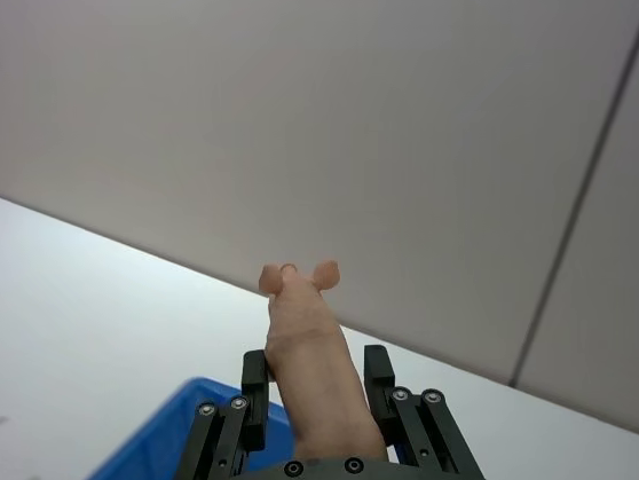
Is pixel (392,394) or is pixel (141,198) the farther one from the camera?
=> pixel (141,198)
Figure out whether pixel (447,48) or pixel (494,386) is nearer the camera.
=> pixel (447,48)
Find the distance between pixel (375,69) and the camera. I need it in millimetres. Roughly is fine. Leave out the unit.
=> 437
